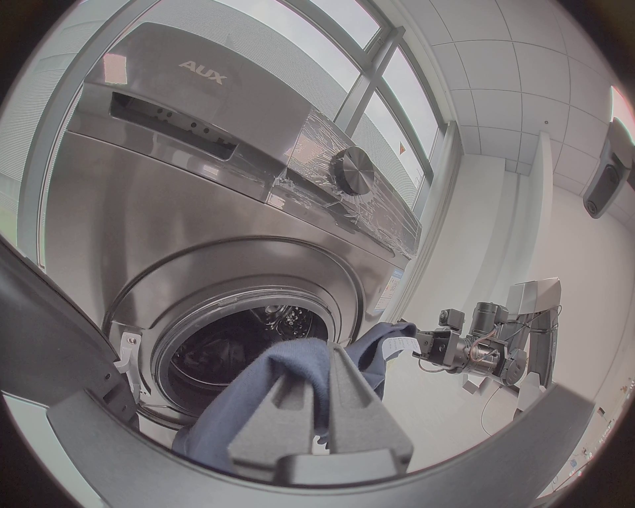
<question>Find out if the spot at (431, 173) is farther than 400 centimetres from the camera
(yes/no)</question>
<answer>no</answer>
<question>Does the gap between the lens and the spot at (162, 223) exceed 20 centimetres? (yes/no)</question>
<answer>no</answer>
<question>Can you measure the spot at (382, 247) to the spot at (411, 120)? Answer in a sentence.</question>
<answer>The distance is about 193.0 centimetres.</answer>
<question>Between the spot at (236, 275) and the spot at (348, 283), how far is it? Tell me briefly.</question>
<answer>Somewhere around 18.1 centimetres.</answer>
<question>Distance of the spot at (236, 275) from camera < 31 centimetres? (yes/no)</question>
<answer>yes</answer>
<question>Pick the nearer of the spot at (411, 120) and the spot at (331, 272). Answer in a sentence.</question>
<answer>The nearer one is the spot at (331, 272).</answer>
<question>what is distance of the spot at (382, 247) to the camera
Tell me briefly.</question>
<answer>Approximately 29.1 centimetres.</answer>
